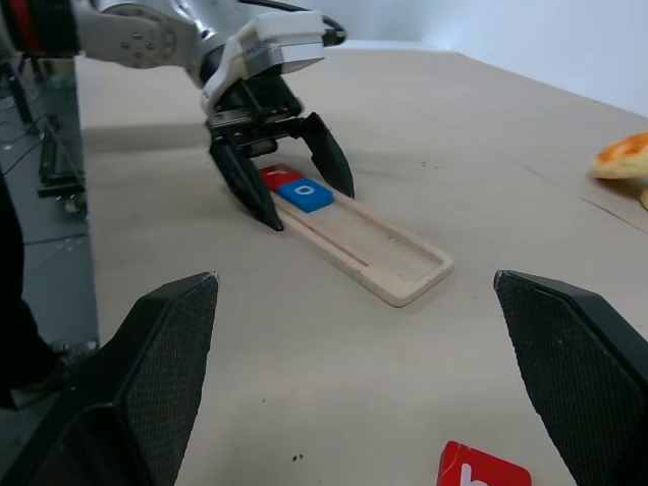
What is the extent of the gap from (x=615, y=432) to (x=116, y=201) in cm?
29.6

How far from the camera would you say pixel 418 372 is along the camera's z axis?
0.178 m

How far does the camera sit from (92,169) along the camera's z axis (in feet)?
1.023

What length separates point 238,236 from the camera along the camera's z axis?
0.834 feet

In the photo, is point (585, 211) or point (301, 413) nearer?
point (301, 413)

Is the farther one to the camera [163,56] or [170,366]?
[163,56]

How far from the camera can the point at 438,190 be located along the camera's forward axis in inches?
13.04

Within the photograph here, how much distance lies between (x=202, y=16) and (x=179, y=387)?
0.969ft

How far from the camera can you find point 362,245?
257mm

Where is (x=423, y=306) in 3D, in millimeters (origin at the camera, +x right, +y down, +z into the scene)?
(53, 34, 216)

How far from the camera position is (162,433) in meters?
0.066

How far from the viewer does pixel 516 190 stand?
347 mm

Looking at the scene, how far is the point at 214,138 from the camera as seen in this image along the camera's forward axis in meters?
0.280

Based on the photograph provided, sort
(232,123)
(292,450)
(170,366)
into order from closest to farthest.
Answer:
(170,366)
(292,450)
(232,123)

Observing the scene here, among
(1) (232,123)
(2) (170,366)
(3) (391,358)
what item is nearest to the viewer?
(2) (170,366)

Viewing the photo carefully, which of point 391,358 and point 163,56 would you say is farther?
point 163,56

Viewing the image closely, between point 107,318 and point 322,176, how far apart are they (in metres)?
0.194

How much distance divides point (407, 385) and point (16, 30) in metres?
0.321

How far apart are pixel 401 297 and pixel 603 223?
0.207m

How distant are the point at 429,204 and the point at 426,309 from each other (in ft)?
0.388

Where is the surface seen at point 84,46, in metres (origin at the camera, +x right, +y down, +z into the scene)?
(-0.168, -0.138, 0.276)

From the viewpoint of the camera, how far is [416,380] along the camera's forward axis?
17.4 centimetres

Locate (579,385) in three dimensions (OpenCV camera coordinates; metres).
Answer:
(0.045, 0.025, 0.070)
